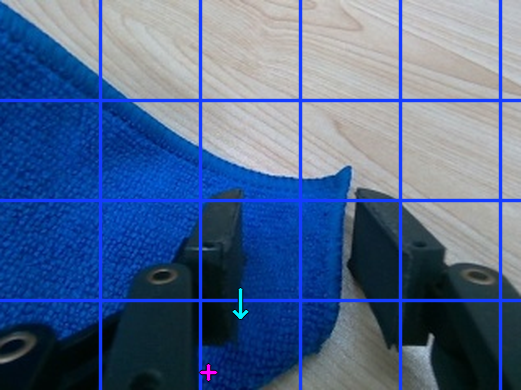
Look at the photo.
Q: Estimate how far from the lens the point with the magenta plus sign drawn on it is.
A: 8.2 cm.
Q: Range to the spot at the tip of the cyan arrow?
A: 8.7 cm.
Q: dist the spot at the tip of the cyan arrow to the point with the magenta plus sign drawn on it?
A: 1.4 cm.
